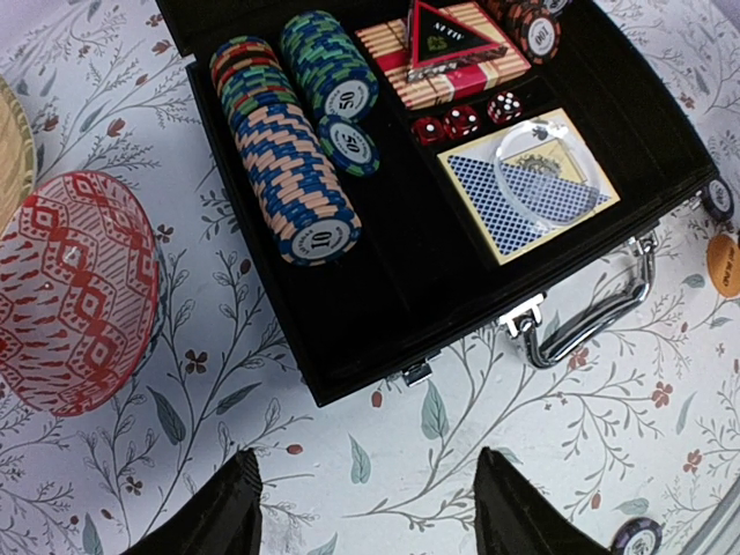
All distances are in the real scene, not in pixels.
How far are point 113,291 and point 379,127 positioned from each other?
0.176m

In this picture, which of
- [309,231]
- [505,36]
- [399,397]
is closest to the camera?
[309,231]

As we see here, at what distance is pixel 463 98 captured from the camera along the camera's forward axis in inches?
8.32

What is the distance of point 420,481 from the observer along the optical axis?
0.182 metres

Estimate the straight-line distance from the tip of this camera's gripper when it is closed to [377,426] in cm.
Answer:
9.8

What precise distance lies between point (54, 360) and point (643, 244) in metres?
0.333

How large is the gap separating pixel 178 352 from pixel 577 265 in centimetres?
21.0

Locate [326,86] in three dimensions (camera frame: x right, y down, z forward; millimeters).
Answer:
(-20, -93, 182)

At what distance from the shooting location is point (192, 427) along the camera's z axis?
0.185 m

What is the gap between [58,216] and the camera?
16.8 centimetres

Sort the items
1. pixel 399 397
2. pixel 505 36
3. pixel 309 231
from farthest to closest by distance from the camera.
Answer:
pixel 505 36 > pixel 399 397 > pixel 309 231

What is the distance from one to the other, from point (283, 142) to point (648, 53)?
32.8 cm

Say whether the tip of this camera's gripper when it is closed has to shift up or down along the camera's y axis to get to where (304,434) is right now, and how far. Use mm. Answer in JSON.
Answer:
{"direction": "down", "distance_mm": 30}

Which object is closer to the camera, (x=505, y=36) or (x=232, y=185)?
(x=232, y=185)

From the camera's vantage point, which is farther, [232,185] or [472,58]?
[472,58]

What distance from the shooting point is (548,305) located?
202 millimetres

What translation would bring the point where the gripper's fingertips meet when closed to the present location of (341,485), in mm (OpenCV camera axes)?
(-13, 57, 88)

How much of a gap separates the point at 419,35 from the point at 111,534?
1.147ft

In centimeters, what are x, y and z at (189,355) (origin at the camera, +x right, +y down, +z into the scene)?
(-9.5, 4.4, 19.3)

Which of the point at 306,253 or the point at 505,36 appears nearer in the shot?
the point at 306,253

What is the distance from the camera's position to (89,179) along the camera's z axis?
0.157m

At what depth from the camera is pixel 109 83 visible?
23.0cm

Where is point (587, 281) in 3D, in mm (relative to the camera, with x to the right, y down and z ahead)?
(129, 5, 206)

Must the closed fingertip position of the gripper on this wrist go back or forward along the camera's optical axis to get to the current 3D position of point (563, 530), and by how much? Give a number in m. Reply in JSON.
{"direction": "back", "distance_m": 0.039}

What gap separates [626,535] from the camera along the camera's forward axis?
16.8 cm

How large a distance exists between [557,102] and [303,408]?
8.92 inches

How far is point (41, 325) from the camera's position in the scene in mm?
169
